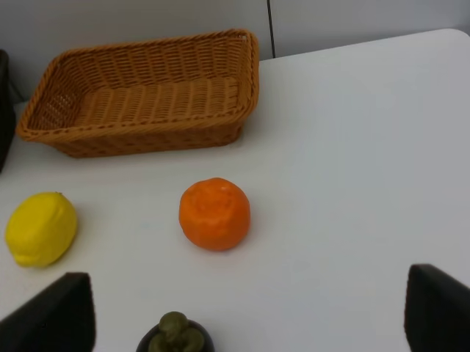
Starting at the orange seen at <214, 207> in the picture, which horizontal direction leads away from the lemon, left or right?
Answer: right
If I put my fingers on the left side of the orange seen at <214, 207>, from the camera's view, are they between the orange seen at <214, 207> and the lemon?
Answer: yes
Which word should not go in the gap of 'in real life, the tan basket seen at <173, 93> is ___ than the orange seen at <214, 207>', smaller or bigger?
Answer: smaller
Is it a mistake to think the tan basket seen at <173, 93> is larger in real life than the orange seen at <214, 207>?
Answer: no
